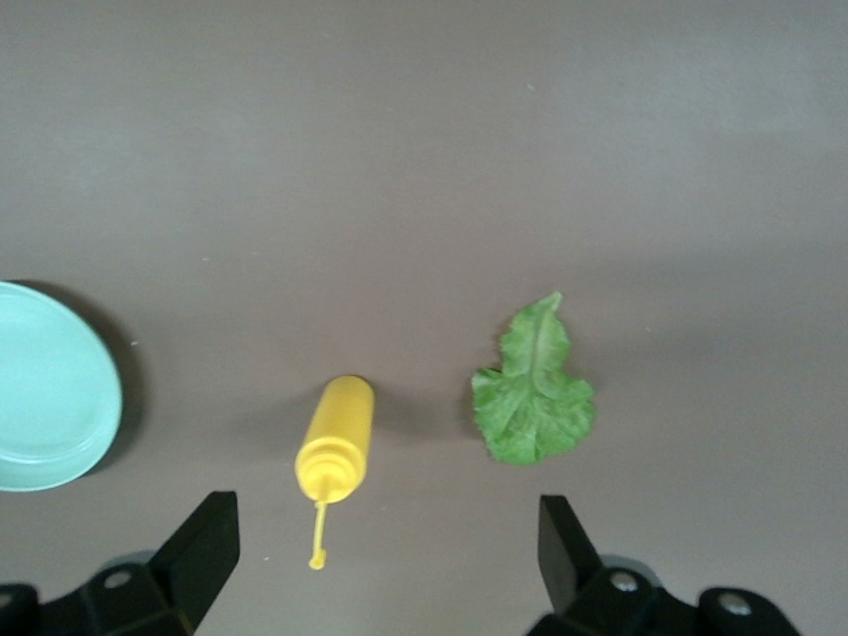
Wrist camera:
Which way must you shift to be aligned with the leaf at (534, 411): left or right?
My answer: right.
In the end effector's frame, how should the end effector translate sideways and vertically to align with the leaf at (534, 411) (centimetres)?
It's 11.7 centimetres right and 6.5 centimetres down in the gripper's frame.
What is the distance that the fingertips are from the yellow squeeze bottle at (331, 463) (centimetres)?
That's about 19.2 centimetres.
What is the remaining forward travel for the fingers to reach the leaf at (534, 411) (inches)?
That'd be 12.6 inches.
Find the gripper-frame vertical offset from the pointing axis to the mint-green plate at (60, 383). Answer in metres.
Move the gripper 0.034 metres down.
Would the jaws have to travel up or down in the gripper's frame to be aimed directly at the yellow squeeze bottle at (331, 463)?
The gripper should go down.
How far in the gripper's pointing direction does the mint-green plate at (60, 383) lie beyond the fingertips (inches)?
12.1 inches.
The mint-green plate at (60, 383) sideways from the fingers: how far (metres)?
Best guess: 0.325 metres left.
